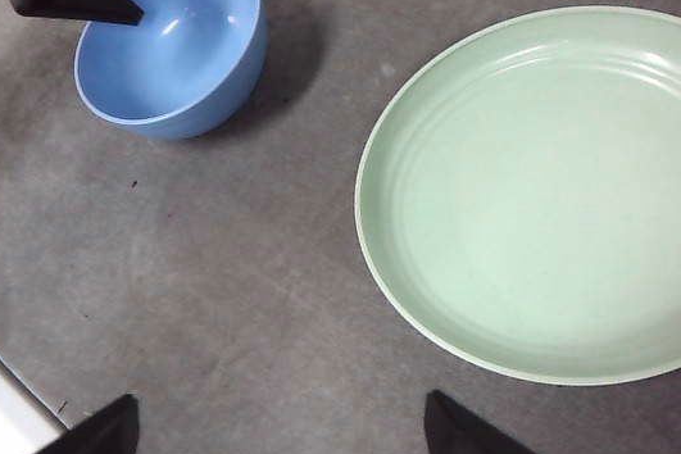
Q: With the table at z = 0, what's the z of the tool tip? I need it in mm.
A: 185
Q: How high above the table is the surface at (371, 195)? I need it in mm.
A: 18
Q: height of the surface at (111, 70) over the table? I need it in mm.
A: 36
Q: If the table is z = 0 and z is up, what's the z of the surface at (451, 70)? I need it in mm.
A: 19
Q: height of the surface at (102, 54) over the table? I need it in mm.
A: 44
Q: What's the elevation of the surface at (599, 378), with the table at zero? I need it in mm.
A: 28
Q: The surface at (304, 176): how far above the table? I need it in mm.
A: 0
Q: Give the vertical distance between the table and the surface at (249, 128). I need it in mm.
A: 0
